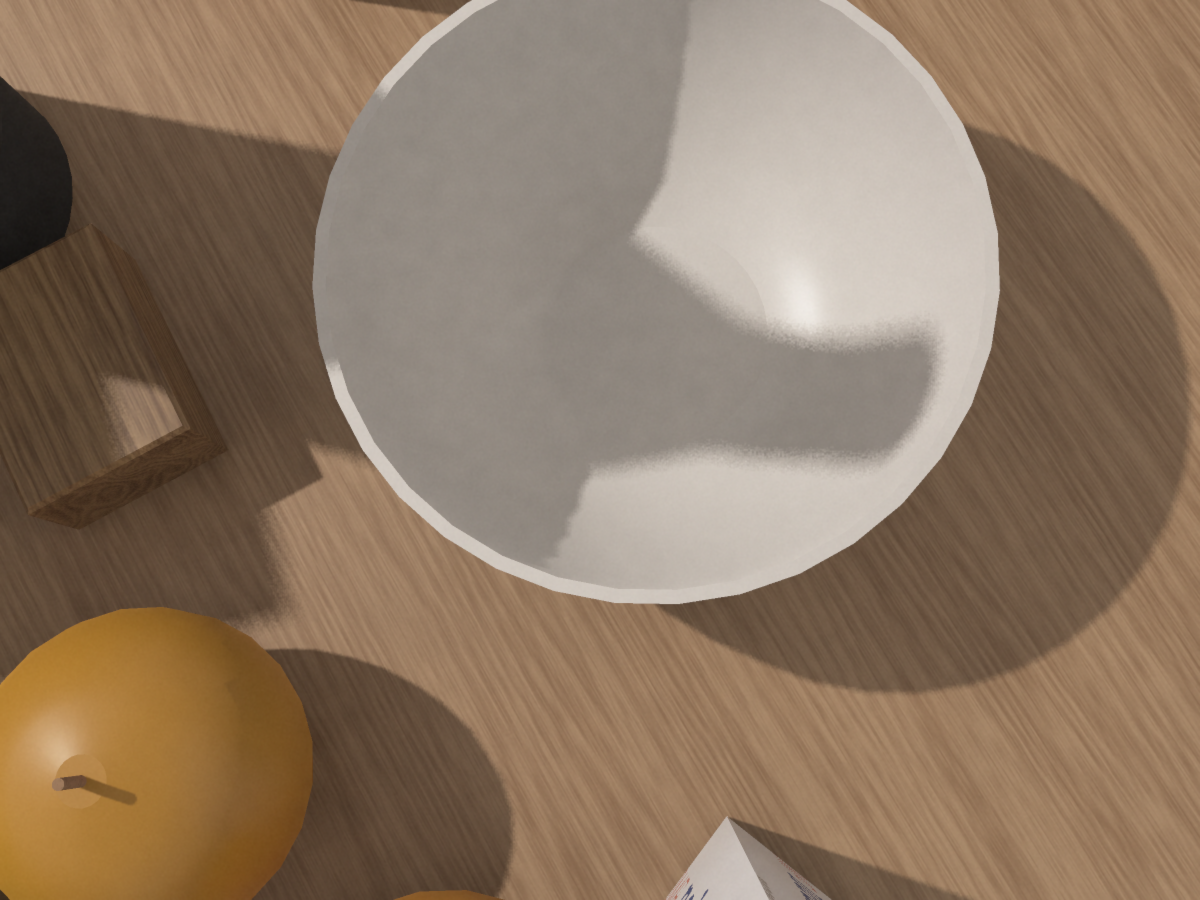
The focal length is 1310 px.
The range from the camera to the bowl at 656,287 is 0.352 m.
Relative to the camera, the surface at 929,76 sits at a depth of 0.295 m.
Of the surface at 178,299 and the surface at 362,279, the one with the larger depth is the surface at 178,299.
The camera depth at the surface at 170,375 is 0.333 m.
Along the camera's viewing axis, the surface at 996,365 is 0.347 m out.
The actual distance between the surface at 362,279 and the bowl at 656,287 is close to 0.082 m.
As the crow flies, the surface at 820,347 to the surface at 929,76 is 0.076 m.
The actual distance between the surface at 996,365 and the surface at 170,375 is close to 0.214 m.
